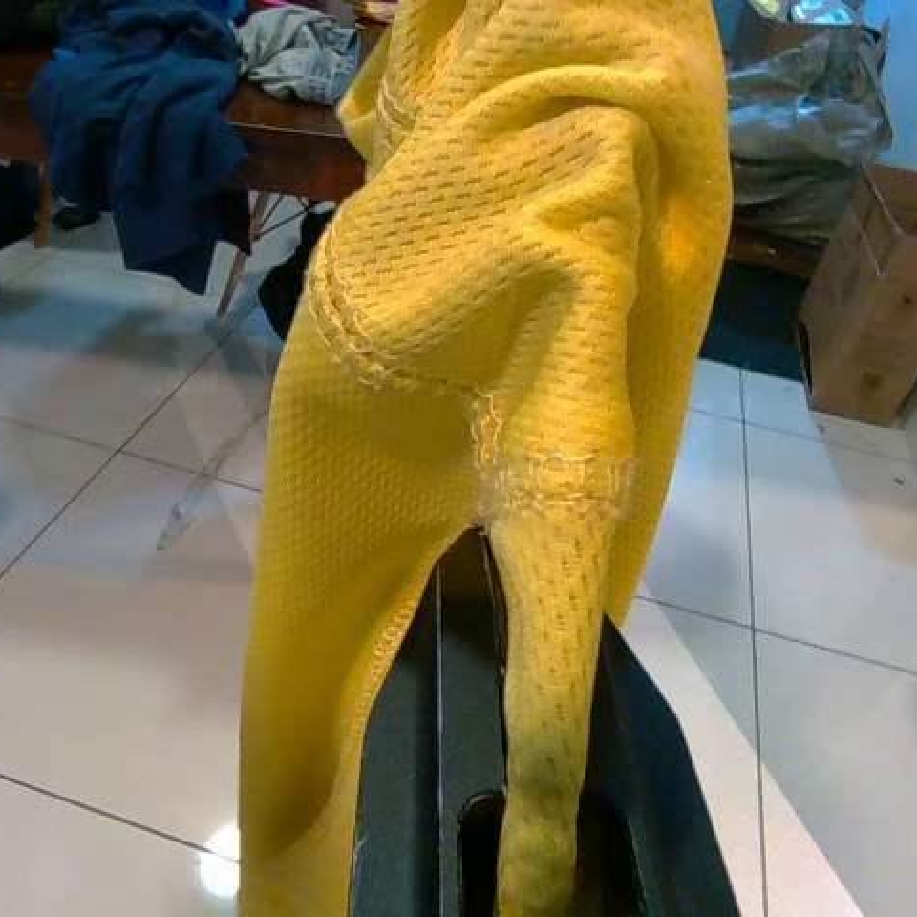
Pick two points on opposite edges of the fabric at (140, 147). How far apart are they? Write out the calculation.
True size ≈ 19.6 cm
Opposite edges: (46, 147), (241, 147)
Apparent size = 241 - 46 = 195 px
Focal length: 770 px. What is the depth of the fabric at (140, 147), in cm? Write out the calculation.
Distance = focal length * true size / apparent size = 770 * 19.6 / 195 = 77.4 cm
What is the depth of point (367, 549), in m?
0.114
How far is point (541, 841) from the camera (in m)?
0.062
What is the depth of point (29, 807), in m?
0.897
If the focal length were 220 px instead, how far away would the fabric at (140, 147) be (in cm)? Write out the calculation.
Distance = focal length * true size / apparent size = 220 * 19.6 / 195 = 22.1 cm
